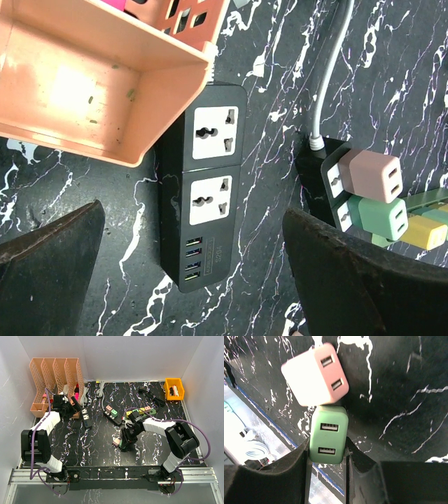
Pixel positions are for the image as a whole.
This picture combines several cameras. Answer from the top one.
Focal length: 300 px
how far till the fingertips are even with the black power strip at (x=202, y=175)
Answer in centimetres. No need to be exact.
5 centimetres.
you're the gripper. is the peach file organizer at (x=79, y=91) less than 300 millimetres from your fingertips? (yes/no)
Yes.
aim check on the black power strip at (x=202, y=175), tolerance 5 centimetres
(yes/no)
Yes.
